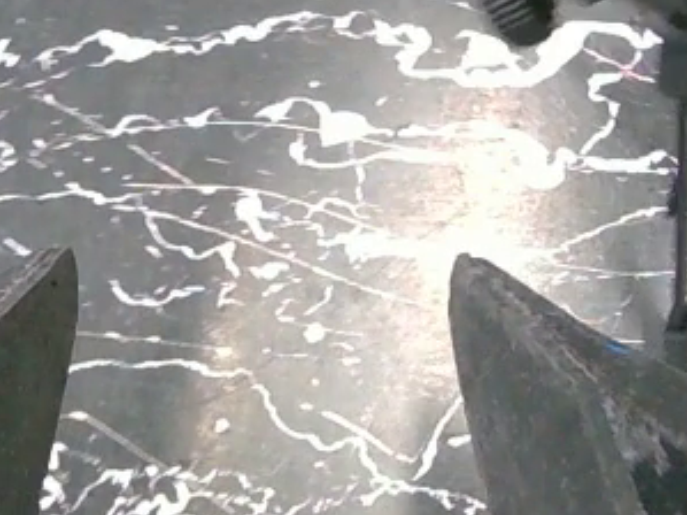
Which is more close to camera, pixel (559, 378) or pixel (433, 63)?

pixel (559, 378)

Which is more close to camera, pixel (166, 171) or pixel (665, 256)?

pixel (665, 256)

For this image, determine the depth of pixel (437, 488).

31.6 cm

